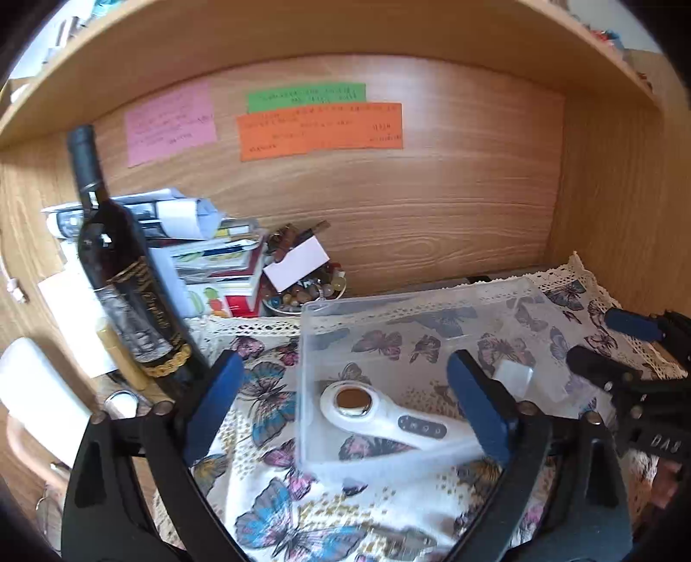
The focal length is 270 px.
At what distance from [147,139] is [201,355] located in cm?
29.6

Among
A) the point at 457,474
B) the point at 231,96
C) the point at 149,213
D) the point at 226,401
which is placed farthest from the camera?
the point at 231,96

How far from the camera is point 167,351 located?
0.667ft

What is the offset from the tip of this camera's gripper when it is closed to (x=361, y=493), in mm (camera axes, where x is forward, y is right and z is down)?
(24, 12, 129)

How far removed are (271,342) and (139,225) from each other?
0.615 ft

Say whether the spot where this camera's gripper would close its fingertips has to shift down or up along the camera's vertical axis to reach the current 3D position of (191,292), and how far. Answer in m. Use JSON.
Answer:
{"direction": "up", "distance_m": 0.021}

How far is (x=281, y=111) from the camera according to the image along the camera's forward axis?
0.885 ft

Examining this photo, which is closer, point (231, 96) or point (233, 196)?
point (231, 96)

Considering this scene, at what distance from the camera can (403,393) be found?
9.30 inches

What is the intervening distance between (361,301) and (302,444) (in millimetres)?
151

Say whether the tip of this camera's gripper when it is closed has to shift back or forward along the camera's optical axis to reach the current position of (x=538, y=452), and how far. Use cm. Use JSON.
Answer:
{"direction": "back", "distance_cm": 8.6}

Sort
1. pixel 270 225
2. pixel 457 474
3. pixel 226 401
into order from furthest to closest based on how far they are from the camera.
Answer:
pixel 270 225 → pixel 457 474 → pixel 226 401

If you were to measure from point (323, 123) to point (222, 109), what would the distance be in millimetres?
132

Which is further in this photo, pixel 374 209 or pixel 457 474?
pixel 374 209

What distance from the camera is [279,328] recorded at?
0.958ft

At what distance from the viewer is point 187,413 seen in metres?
0.07

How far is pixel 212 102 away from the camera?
246 millimetres

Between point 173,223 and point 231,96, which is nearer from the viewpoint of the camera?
point 173,223

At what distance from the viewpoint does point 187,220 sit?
8.18 inches

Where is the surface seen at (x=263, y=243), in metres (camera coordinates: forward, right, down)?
(0.310, -0.100, -0.043)

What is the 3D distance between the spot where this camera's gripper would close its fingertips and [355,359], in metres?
0.16

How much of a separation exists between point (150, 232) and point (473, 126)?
420mm

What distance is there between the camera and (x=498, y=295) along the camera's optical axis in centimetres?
34.7

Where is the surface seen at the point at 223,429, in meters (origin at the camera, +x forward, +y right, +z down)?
(0.203, -0.116, 0.142)

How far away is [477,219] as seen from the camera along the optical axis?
378mm

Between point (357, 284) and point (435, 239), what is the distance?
14.0 cm

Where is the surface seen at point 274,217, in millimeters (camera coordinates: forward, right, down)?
(343, -97, -83)
